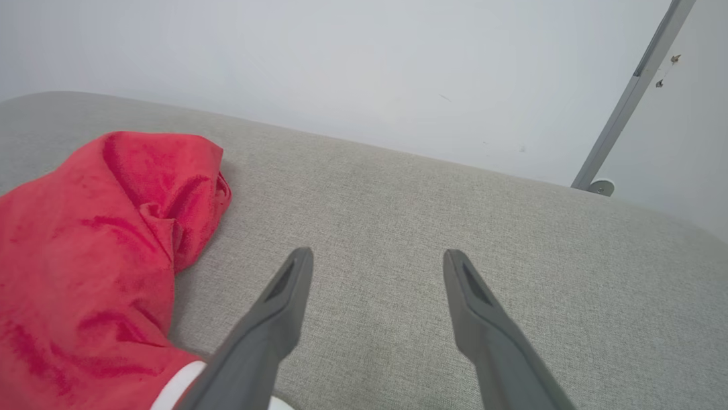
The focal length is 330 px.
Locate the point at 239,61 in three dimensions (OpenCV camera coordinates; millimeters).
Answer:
(-226, -260, 596)

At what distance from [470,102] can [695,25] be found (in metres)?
0.330

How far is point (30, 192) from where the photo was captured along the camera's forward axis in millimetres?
258

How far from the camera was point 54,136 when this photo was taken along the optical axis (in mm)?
431

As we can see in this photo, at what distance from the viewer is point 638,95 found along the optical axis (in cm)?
50.1

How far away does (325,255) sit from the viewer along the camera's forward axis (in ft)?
0.930

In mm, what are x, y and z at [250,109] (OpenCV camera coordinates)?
(-225, -188, 656)

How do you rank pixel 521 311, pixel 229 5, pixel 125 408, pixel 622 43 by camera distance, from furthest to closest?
pixel 229 5, pixel 622 43, pixel 521 311, pixel 125 408

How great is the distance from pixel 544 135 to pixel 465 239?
13.60 inches

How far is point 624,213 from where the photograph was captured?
373 millimetres

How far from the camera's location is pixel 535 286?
276 mm

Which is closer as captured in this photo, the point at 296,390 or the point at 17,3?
the point at 296,390

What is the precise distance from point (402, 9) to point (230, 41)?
1.008 feet

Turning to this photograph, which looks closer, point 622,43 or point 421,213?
point 421,213

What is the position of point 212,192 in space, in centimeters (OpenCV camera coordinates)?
(-12.8, -1.0, 28.1)

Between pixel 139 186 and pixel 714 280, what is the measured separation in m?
0.539

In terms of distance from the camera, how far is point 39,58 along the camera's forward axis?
689 millimetres

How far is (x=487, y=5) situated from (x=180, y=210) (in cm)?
46.3

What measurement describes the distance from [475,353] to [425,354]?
16.1cm

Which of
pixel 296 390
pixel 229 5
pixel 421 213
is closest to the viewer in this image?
pixel 296 390

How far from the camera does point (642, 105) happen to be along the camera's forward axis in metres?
0.523

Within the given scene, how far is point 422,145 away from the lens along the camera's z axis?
60.9cm

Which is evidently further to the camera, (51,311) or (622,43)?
(622,43)
